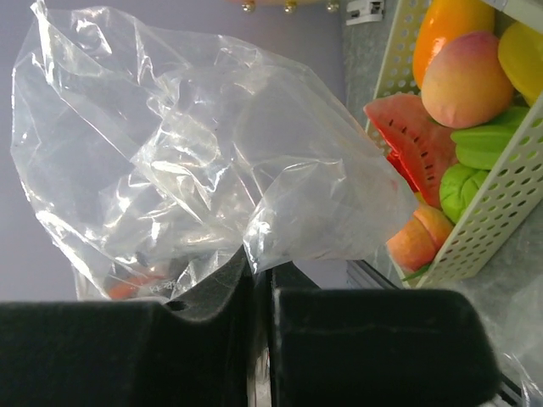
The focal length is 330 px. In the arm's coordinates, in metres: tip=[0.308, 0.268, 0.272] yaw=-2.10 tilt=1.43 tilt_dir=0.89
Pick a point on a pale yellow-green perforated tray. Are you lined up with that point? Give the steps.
Pale yellow-green perforated tray: at (501, 203)
Spot straight below the gripper: (270, 238)
Error right in the image: about -0.078 m, ignoring height (the point only appears right of the landing spot because of the viewpoint)
Error up in the image: about -0.075 m, ignoring height (the point only appears above the landing spot because of the viewpoint)
Image right, in the arm's axes = (cos(yaw), sin(yaw)) = (cos(-2.10), sin(-2.10)) = (-0.505, -0.863)
Image up, in the arm's axes = (-sin(yaw), cos(yaw)) = (0.863, -0.505)
Move = error right * image right + error up * image up = -0.078 * (-0.505, -0.863) + (-0.075) * (0.863, -0.505) = (-0.025, 0.105) m
Goal = tip + move = (0.308, 0.268) + (-0.025, 0.105) = (0.283, 0.373) m
Distance to move = sqrt((-0.025)^2 + 0.105^2) = 0.108 m
Lined up (within 0.02 m)? 0.108 >= 0.02, so no
